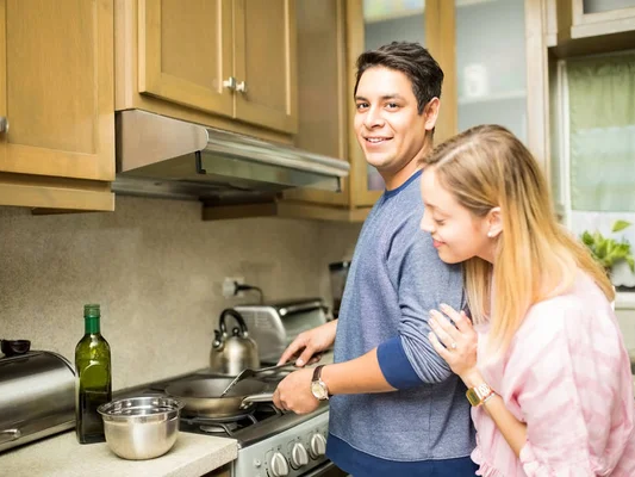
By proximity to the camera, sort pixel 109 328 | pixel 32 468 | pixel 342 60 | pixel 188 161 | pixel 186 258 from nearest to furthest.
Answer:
pixel 32 468 < pixel 188 161 < pixel 109 328 < pixel 186 258 < pixel 342 60

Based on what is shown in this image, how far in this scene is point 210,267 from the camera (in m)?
2.42

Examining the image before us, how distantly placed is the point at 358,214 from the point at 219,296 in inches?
25.7

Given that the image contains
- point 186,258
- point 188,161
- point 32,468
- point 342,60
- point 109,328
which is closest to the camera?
point 32,468

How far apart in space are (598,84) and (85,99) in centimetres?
208

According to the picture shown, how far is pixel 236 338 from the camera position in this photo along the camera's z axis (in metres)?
2.12

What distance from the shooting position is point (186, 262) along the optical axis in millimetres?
2285

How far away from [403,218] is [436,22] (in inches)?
58.6

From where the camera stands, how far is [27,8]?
4.34 feet

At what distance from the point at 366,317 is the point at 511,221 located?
1.27 feet

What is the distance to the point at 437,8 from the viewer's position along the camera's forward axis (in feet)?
8.40

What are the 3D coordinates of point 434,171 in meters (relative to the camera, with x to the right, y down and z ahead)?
(0.20, -0.12, 1.17)

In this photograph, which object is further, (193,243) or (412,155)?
(193,243)

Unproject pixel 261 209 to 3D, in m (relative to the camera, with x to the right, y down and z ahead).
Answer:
(-0.19, -0.10, 2.26)

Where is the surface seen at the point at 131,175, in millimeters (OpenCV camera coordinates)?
(-496, -167, 1783)

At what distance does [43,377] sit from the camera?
150 cm

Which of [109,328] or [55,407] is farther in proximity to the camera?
[109,328]

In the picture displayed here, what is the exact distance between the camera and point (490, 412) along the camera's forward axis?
1.16 metres

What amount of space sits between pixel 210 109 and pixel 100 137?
0.37 metres

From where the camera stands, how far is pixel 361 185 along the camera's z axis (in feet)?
8.84

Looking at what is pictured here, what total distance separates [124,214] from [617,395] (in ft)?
4.81

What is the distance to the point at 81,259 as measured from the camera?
1857 mm

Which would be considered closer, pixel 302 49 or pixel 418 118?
pixel 418 118
